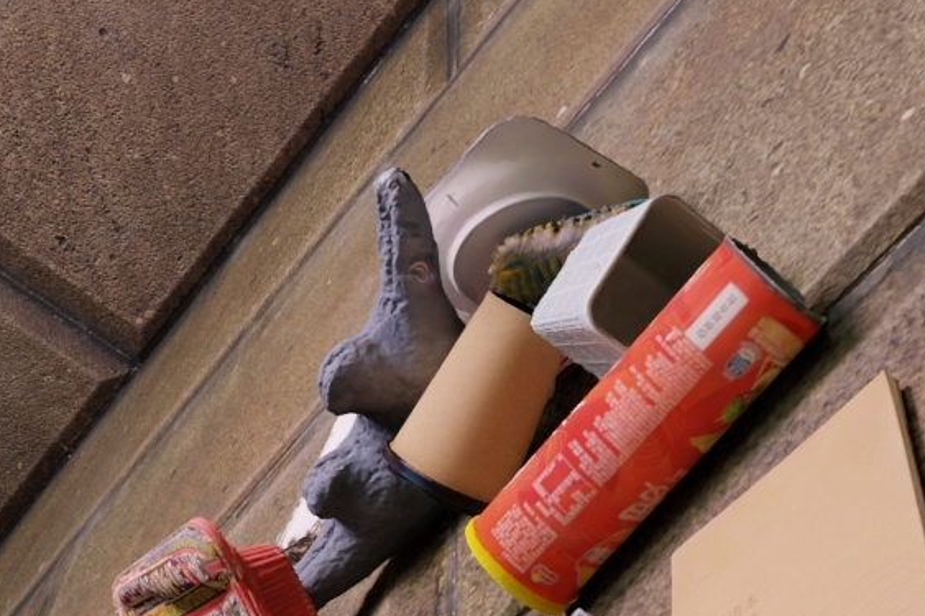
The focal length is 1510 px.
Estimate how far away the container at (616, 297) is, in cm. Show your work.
Edges: (686, 201), (557, 349)
Real size parallel to the image plane ≈ 11.5 cm
Size in the image = √((686 − 557)² + (349 − 201)²) = 196 px
Distance = focal length × real size ÷ size in the image = 1510 × 11.5 ÷ 196 = 88.6 cm
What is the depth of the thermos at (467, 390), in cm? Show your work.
Edges: (529, 314), (419, 482)
Real size parallel to the image plane ≈ 12.8 cm
Size in the image = √((529 − 419)² + (482 − 314)²) = 201 px
Distance = focal length × real size ÷ size in the image = 1510 × 12.8 ÷ 201 = 96.2 cm
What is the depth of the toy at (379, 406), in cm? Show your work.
Edges: (393, 168), (359, 582)
Real size parallel to the image plane ≈ 28.9 cm
Size in the image = √((393 − 359)² + (582 − 168)²) = 415 px
Distance = focal length × real size ÷ size in the image = 1510 × 28.9 ÷ 415 = 105.2 cm
